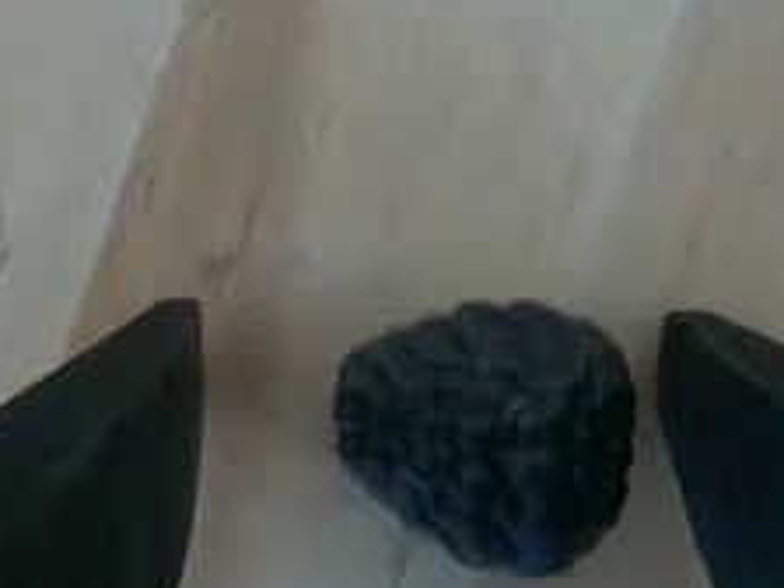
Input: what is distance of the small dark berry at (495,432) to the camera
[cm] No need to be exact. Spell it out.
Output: Nine centimetres.
